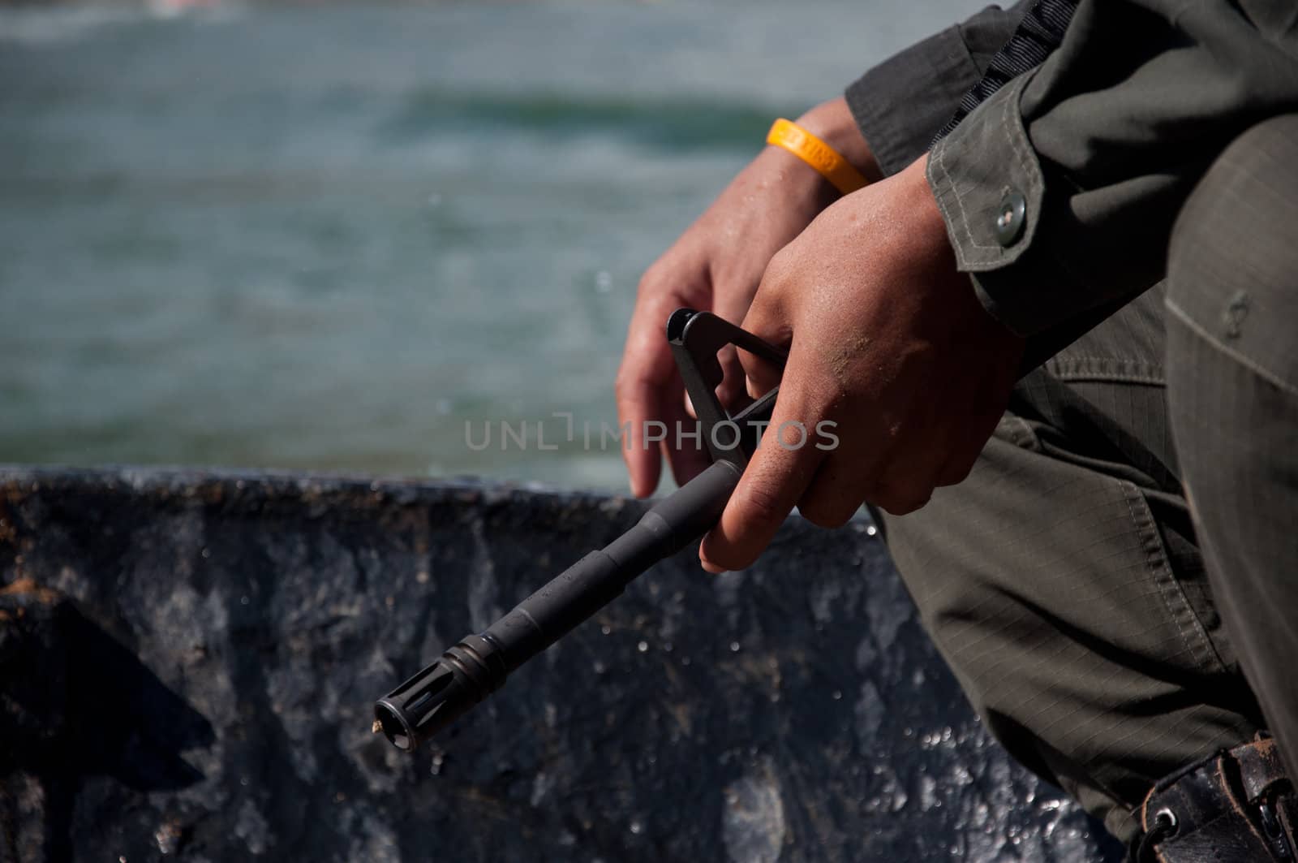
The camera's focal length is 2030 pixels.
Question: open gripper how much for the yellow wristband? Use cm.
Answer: About 1.1 cm

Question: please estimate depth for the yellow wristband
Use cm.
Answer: About 85.3 cm

